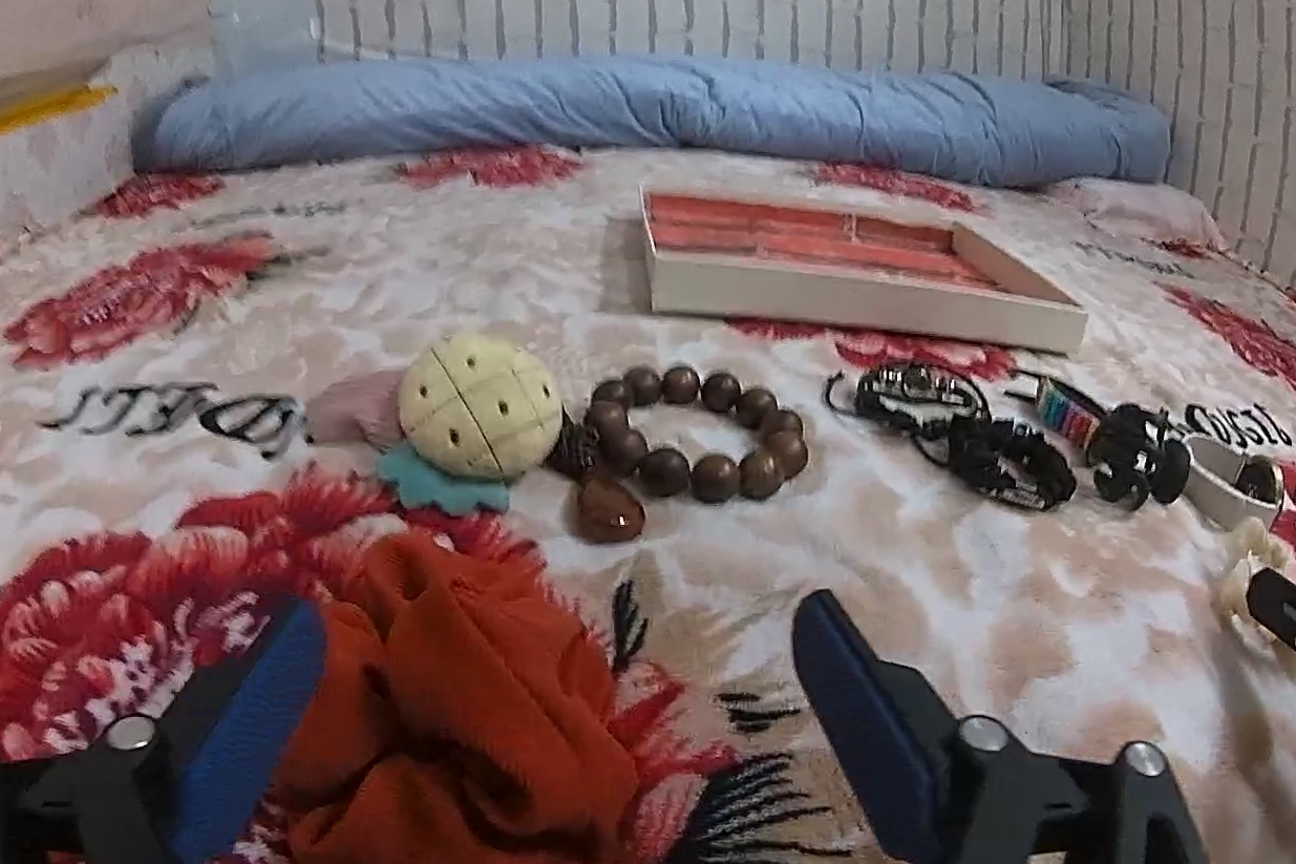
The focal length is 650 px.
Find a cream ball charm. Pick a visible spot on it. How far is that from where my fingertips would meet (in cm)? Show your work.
Where the fingertips would meet: at (553, 597), depth ≈ 13.1 cm
Cream ball charm: at (476, 401), depth ≈ 23.1 cm
Ahead = object depth - fingertip depth = 23.1 - 13.1 = 10.0 cm
Right of the fingertips ≈ -2.7 cm
Down from the fingertips ≈ -4.4 cm
Total distance = √(ahead² + right² + down²) = √(10.0² + (-2.7)² + (-4.4)²) = 11.3 cm
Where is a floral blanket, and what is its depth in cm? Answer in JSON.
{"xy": [50, 486], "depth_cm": 23.8}
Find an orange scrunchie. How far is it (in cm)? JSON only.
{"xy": [452, 757], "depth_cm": 10.4}
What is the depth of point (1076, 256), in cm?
57.5
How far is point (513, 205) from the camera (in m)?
0.615
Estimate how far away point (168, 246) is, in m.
0.587
